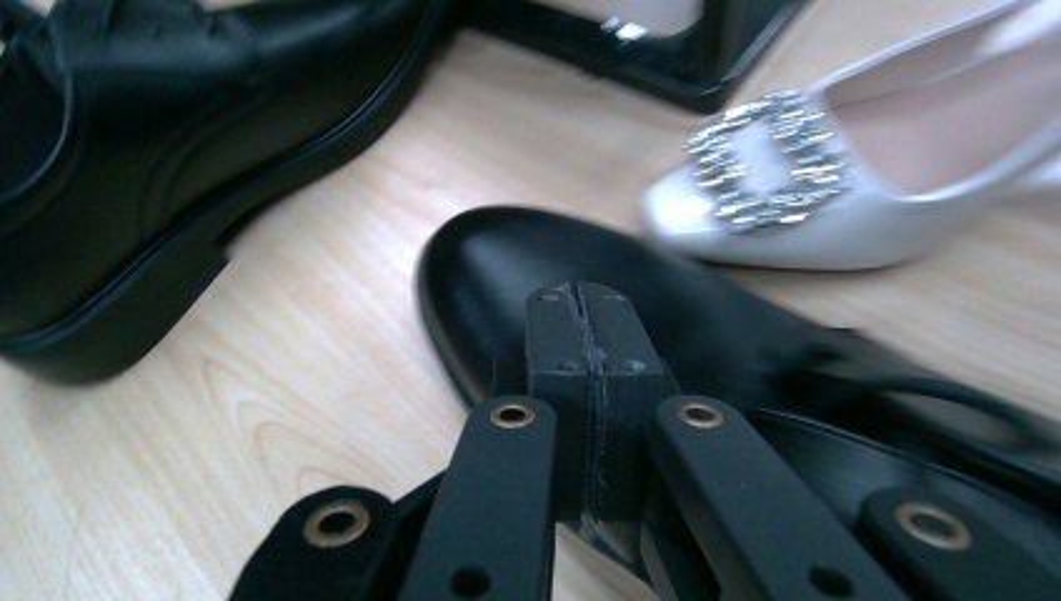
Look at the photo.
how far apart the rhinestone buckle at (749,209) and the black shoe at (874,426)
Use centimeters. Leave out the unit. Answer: 9.9
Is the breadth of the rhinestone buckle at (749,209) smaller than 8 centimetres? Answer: Yes
